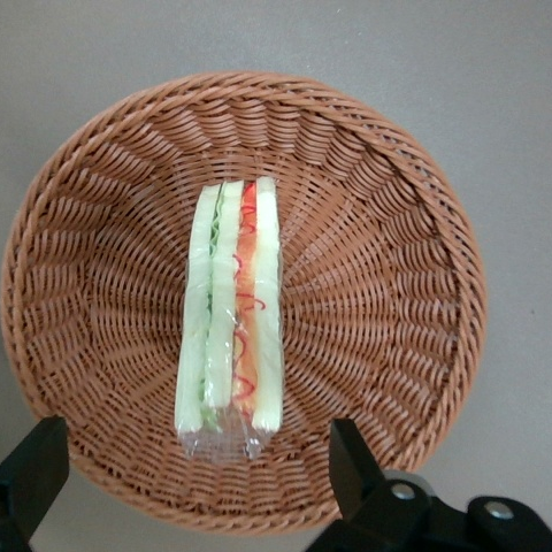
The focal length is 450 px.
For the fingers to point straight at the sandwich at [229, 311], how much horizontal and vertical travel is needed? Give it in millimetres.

Right by 9 mm; up by 27 mm

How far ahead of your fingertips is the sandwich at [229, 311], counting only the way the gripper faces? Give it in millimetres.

About 68 mm

